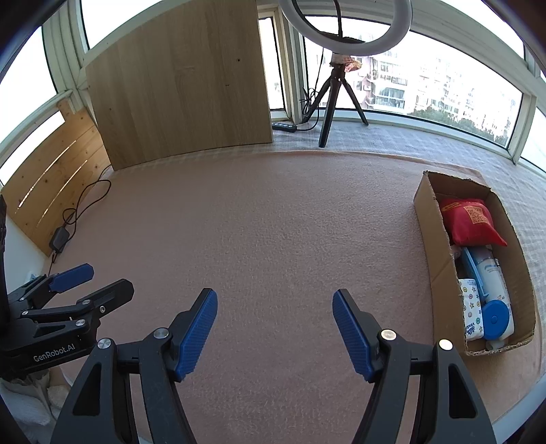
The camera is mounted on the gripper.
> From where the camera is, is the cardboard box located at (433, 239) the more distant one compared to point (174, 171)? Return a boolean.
False
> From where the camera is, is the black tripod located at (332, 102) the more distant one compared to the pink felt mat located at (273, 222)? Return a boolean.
True
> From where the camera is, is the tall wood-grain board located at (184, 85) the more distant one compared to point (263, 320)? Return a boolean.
True
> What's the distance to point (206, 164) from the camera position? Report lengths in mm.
434 millimeters
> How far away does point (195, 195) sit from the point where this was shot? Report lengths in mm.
372 millimeters
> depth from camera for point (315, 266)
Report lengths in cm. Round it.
25 centimeters
